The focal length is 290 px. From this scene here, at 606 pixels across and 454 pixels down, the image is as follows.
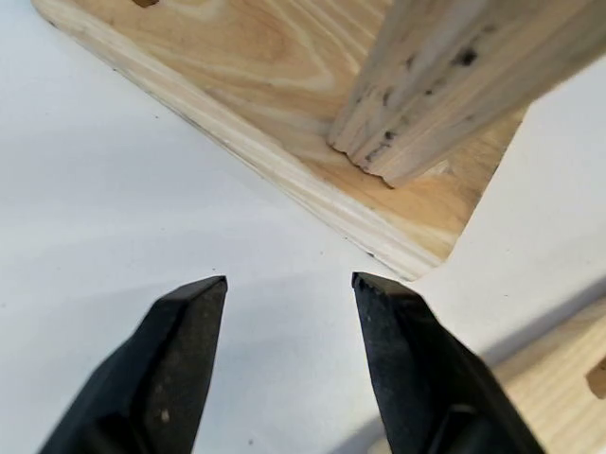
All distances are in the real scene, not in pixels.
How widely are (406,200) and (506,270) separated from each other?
0.07m

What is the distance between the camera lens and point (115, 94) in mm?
145

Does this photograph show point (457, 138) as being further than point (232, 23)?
No

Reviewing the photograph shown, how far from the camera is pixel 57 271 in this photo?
0.399ft

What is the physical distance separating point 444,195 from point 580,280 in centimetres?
9.2

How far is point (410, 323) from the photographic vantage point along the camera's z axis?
0.215 ft

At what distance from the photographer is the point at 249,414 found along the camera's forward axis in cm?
11.7

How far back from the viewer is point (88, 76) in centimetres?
14.5

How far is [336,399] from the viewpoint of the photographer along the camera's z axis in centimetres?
12.4

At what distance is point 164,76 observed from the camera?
0.476 feet

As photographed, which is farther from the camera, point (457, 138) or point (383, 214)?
point (383, 214)

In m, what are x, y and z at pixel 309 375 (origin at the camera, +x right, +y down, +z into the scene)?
(0.005, 0.053, 0.125)

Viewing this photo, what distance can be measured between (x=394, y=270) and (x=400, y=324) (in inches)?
3.23

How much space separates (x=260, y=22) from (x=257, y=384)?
188 millimetres

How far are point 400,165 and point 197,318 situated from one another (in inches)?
4.31

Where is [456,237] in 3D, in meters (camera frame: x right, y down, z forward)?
(0.084, -0.008, 0.151)

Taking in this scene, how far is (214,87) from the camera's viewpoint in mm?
147

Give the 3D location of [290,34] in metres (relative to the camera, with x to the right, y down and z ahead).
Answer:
(-0.004, -0.122, 0.161)

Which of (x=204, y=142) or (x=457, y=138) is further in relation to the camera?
(x=204, y=142)

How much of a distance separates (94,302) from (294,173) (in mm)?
105

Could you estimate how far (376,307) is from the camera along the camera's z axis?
81mm
